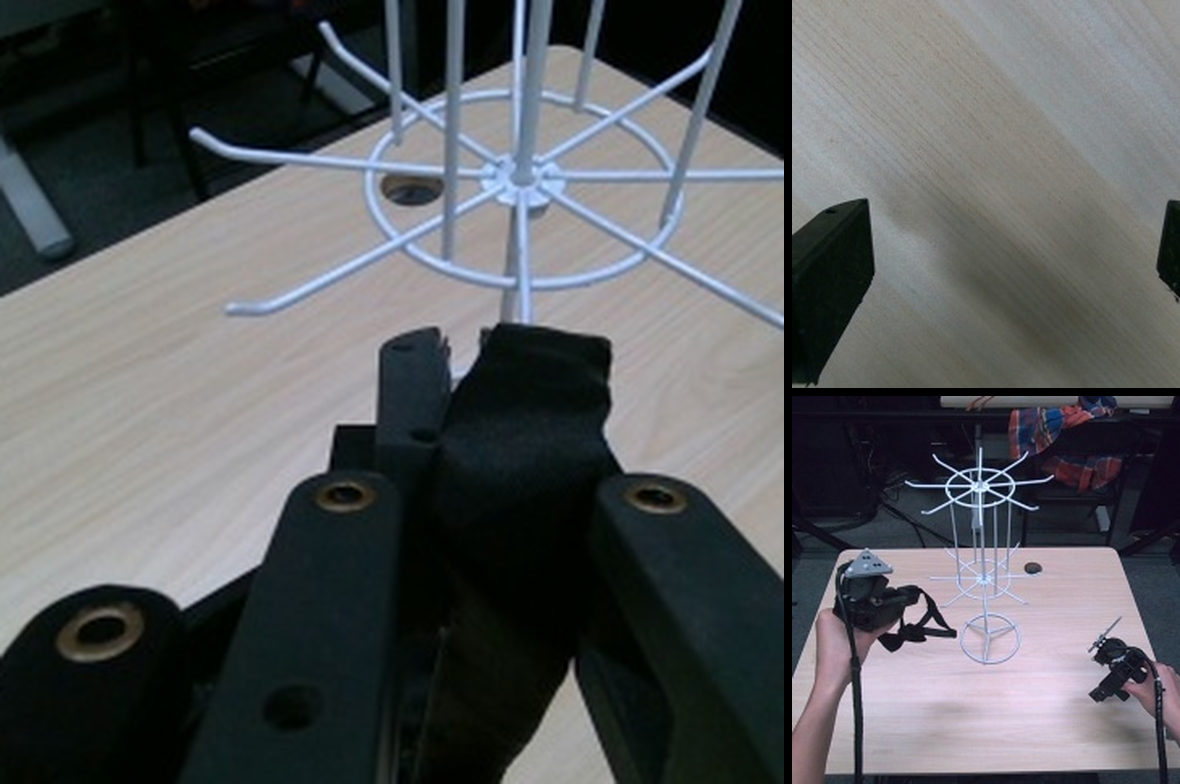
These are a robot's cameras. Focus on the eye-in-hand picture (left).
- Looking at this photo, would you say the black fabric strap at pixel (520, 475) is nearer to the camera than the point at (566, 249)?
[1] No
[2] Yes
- 2
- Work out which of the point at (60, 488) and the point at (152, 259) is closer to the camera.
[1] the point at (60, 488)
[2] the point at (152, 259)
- 1
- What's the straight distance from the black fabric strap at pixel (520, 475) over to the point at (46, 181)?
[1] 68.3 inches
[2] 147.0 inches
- 1
